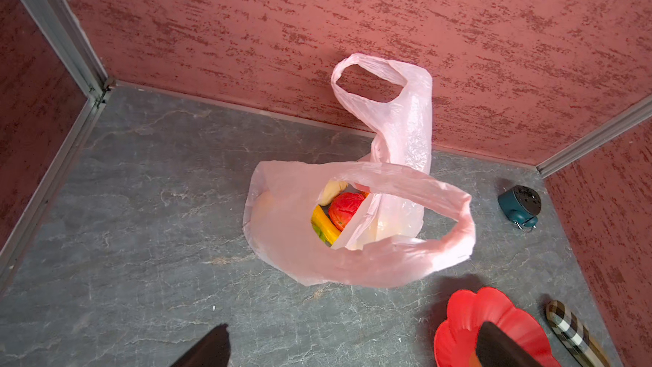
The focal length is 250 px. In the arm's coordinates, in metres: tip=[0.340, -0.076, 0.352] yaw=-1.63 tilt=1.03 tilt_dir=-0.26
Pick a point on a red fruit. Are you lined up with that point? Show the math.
Red fruit: pixel (345, 204)
Going straight down, the gripper lands at: (278, 350)
Offset right in the picture: about 0.081 m
Offset up in the picture: about 0.211 m
Picture right, in the arm's axes = (cos(yaw), sin(yaw)) = (cos(-1.63), sin(-1.63)) = (-0.059, -0.998)
Picture up, in the arm's axes = (-sin(yaw), cos(yaw)) = (0.998, -0.059)
Move = offset right * picture right + offset up * picture up = 0.081 * (-0.059, -0.998) + 0.211 * (0.998, -0.059) = (0.206, -0.093) m
New position = tip + move = (0.340, -0.076) + (0.206, -0.093) = (0.546, -0.169) m
Length of the move = sqrt(0.206^2 + (-0.093)^2) = 0.226 m
Lined up (within 0.02 m)? 0.226 >= 0.02, so no
